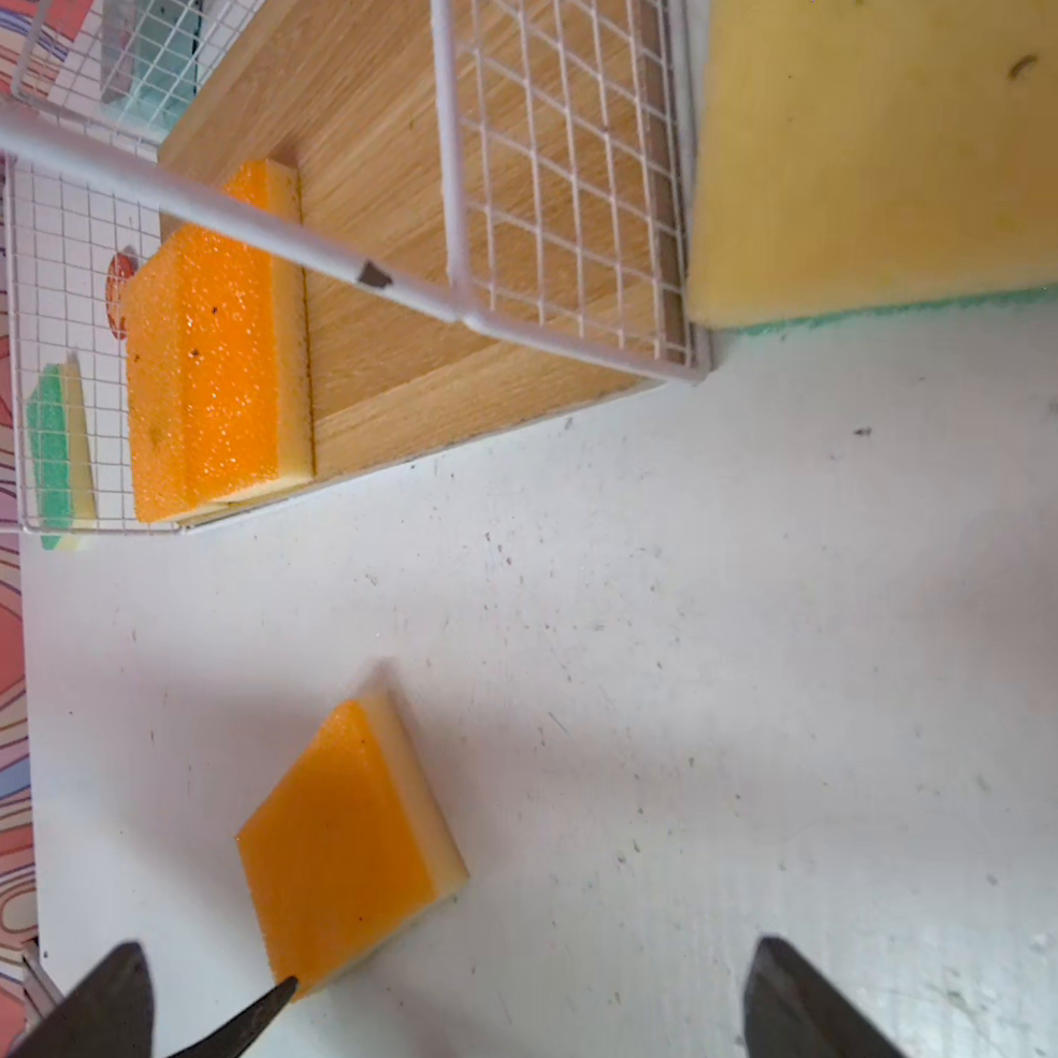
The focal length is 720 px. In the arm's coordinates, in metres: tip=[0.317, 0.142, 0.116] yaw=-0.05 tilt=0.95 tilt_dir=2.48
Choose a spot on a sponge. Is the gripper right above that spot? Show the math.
Sponge: pixel (932, 67)
Where the gripper would land: (772, 809)
Error right in the picture ~ 0.040 m
Error up in the picture ~ 0.128 m
Picture right, in the arm's axes = (cos(yaw), sin(yaw)) = (cos(-0.05), sin(-0.05)) = (0.999, -0.050)
Picture up, in the arm's axes = (-sin(yaw), cos(yaw)) = (0.050, 0.999)
Move = error right * picture right + error up * picture up = 0.040 * (0.999, -0.050) + 0.128 * (0.050, 0.999) = (0.046, 0.126) m
Goal = tip + move = (0.317, 0.142) + (0.046, 0.126) = (0.363, 0.268) m
Distance to move = sqrt(0.046**2 + 0.126**2) = 0.134 m
Lined up (within 0.02 m)? 0.134 >= 0.02, so no
